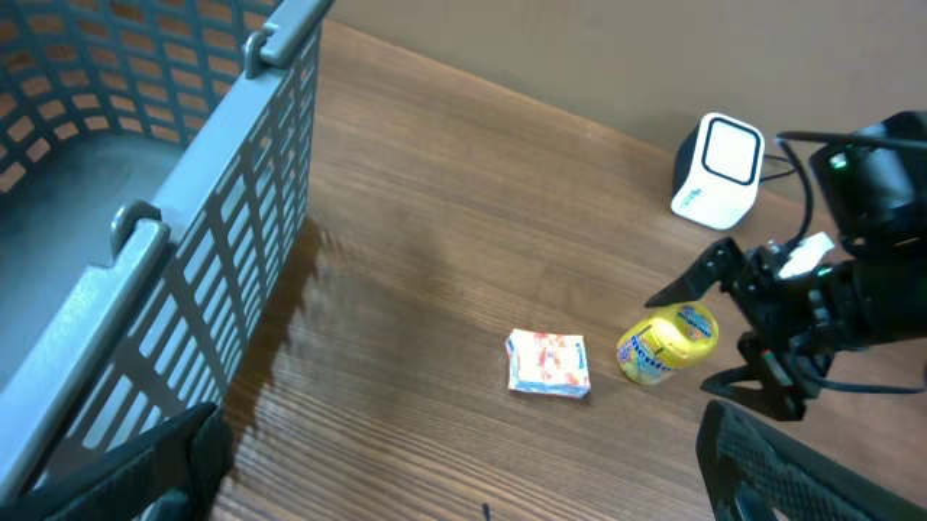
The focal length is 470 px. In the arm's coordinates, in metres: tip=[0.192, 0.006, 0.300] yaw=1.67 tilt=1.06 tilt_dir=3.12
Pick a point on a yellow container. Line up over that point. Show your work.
Yellow container: at (671, 340)
Spot straight below the gripper: below the picture
Offset right in the picture ≈ 0.233 m
Offset up in the picture ≈ 0.142 m
Picture right, in the arm's axes = (cos(yaw), sin(yaw)) = (cos(1.67), sin(1.67)) = (-0.099, 0.995)
Picture up, in the arm's axes = (-sin(yaw), cos(yaw)) = (-0.995, -0.099)
Move = offset right × picture right + offset up × picture up = 0.233 × (-0.099, 0.995) + 0.142 × (-0.995, -0.099) = (-0.164, 0.218) m
Target = tip + move = (0.192, 0.006) + (-0.164, 0.218) = (0.028, 0.224) m
Distance to move = √((-0.164)² + 0.218²) = 0.273 m
Lined up before the move (within 0.02 m)? 0.273 ≥ 0.02, so no
